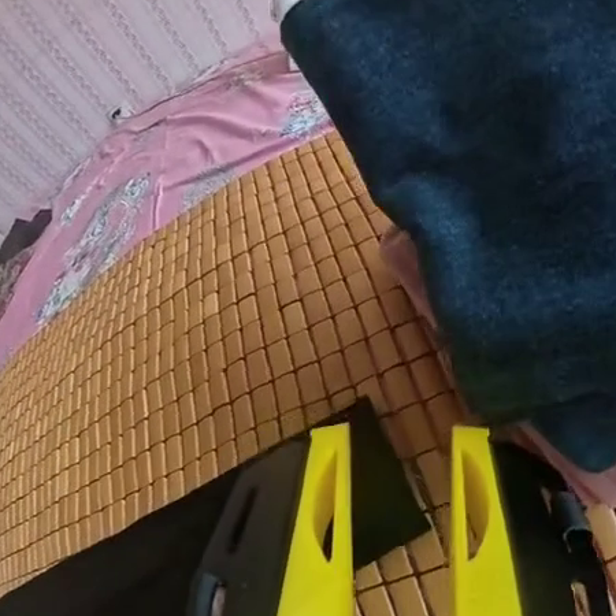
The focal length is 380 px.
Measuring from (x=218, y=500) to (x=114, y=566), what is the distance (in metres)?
0.15

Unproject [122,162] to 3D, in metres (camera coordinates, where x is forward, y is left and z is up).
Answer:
(1.043, 0.528, 0.431)

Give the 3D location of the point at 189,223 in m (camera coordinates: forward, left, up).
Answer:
(0.587, 0.179, 0.131)

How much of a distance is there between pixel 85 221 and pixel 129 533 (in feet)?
2.70

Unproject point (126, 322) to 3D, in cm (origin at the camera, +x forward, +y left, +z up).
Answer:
(51.0, 24.6, -0.7)

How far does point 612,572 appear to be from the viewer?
0.13 m

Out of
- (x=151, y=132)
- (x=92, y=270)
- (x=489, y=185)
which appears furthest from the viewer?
(x=151, y=132)

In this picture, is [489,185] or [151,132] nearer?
[489,185]

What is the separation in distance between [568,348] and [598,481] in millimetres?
105

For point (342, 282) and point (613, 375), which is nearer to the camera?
point (613, 375)

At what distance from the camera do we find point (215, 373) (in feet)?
1.22

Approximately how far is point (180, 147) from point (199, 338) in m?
0.61

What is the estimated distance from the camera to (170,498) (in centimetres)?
31.9

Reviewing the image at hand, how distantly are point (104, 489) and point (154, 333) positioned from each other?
0.19 m

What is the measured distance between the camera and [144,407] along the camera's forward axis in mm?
403

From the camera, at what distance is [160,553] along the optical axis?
0.939 ft

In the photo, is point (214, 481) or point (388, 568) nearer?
point (388, 568)

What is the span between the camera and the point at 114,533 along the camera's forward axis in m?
0.33

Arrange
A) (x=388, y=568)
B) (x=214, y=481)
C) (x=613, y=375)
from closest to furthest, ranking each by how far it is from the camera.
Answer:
(x=613, y=375) < (x=388, y=568) < (x=214, y=481)

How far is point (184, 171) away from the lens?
0.73m

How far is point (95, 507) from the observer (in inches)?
14.41

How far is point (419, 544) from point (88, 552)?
35.7 cm

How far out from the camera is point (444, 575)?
0.18 metres
